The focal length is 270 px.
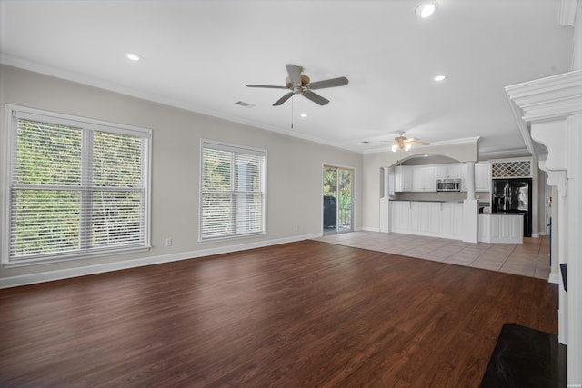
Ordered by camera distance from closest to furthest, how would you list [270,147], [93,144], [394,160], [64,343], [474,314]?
[64,343], [474,314], [93,144], [270,147], [394,160]

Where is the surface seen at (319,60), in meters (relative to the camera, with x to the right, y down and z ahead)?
(0.33, -1.54, 3.09)

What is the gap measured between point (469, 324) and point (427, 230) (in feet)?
19.3

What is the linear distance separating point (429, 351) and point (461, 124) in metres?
5.06

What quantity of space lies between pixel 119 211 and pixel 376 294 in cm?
381

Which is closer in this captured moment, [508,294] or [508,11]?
[508,11]

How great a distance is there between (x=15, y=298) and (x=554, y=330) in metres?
5.30

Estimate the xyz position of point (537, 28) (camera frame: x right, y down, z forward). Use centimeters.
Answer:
(224, -150, 243)

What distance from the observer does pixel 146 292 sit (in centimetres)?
318

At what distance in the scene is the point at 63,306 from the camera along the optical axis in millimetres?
2742

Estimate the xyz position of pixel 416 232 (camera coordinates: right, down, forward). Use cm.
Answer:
(377, 114, 802)

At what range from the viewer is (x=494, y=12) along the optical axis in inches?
87.7

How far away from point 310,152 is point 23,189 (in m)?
5.58

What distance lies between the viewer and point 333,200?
827 centimetres

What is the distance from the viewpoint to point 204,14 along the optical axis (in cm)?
237

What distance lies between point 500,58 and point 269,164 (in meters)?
4.32

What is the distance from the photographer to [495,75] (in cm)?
338

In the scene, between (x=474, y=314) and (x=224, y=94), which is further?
(x=224, y=94)

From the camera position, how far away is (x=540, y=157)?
829 cm

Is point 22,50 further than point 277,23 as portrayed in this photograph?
Yes

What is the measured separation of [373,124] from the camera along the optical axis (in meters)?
5.85

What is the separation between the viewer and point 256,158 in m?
5.95

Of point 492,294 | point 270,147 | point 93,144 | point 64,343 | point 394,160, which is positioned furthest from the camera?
point 394,160
